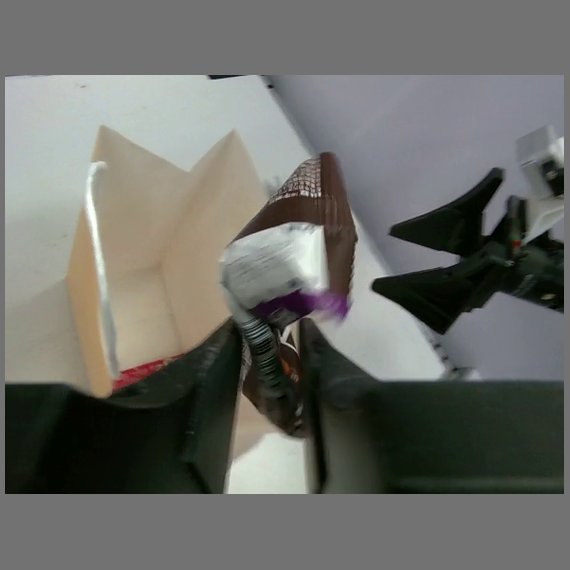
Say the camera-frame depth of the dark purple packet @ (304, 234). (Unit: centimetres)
11.1
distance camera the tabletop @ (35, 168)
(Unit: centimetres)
43.9
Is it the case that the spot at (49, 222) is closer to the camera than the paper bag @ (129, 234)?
no
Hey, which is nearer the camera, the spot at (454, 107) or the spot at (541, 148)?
spot at (541, 148)
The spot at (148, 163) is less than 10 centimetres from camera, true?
no
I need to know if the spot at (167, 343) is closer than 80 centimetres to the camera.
yes
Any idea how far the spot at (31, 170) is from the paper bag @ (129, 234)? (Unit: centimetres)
21.1
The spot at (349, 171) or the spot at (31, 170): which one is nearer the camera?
spot at (31, 170)
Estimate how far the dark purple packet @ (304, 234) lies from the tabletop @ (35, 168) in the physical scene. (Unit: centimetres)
46.5
